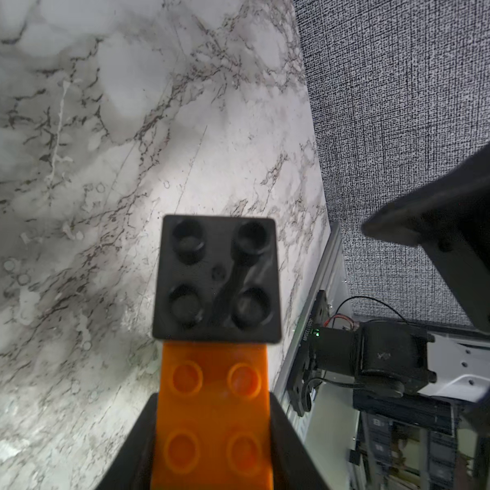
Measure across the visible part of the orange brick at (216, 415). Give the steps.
Physical span ≈ 3.0 cm
Opposite edges: (157, 415), (269, 415)
Span in the image = 269 - 157 = 112 px
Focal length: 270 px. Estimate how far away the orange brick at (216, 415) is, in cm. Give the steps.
Depth = focal length · physical span / span in the image = 270 · 3.0 / 112 = 7.2 cm
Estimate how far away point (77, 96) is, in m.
0.140
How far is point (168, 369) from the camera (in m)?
0.073
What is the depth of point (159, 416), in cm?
7.1
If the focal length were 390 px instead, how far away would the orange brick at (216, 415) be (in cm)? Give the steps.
Depth = focal length · physical span / span in the image = 390 · 3.0 / 112 = 10.4 cm
